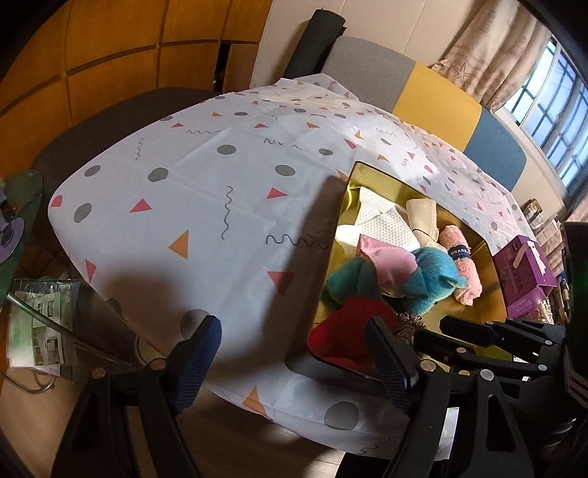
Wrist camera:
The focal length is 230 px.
(1) whether point x=166, y=201 is farther from the viewer than point x=203, y=354
Solution: Yes
(2) Point x=119, y=178 is how far from the camera?
Solution: 23 centimeters
(3) is point x=227, y=316 behind point x=272, y=106 depth-wise
Solution: No
(4) Verify: point x=329, y=377 has smaller depth from the camera than point x=408, y=138.
Solution: Yes
(5) Can you estimate how far point x=272, y=106 is from point x=166, y=201?
Solution: 41 centimeters
(6) Let me check the distance from point x=203, y=354 to point x=227, y=316.
Solution: 9 centimeters
